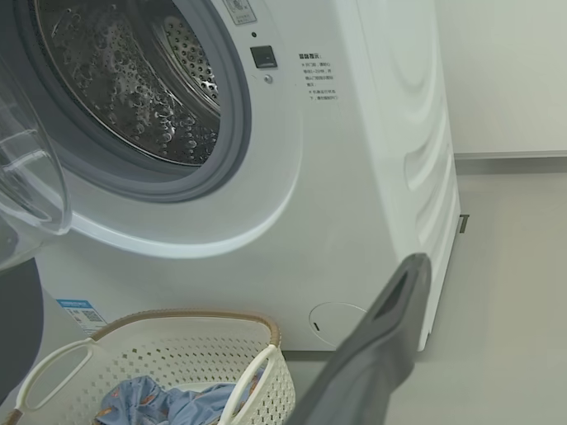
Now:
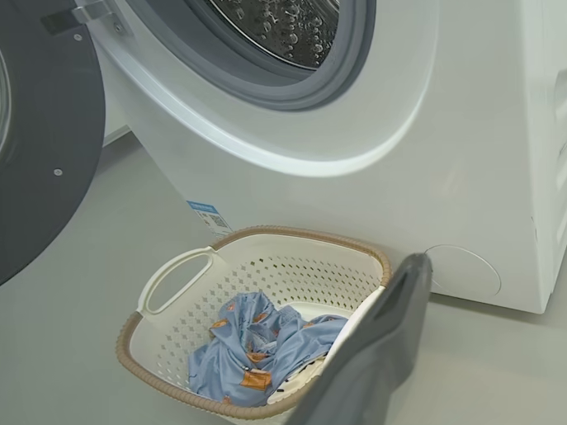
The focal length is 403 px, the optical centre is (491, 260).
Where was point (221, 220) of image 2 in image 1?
[95, 315]
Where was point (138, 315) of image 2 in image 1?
[17, 412]
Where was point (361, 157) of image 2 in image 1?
[243, 235]
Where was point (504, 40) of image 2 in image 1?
[354, 140]
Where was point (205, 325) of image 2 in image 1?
[86, 417]
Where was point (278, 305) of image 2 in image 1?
[164, 388]
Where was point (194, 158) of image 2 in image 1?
[68, 254]
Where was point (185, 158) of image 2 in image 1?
[57, 254]
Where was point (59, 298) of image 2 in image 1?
out of view
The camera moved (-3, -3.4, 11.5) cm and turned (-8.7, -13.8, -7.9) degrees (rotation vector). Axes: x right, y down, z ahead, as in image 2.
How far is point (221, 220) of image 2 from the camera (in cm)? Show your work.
In image 1: (95, 315)
Lens distortion: too large to triangulate
Depth by eye ~ 65.1 cm
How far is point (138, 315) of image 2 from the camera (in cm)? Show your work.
In image 1: (17, 412)
Lens distortion: too large to triangulate
Depth by eye ~ 48.1 cm
